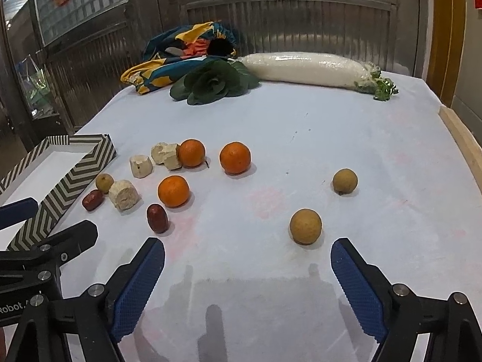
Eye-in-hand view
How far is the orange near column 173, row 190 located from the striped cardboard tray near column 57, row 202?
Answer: 16.4 cm
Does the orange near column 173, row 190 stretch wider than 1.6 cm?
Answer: yes
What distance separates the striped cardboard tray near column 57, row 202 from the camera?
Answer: 22.0 cm
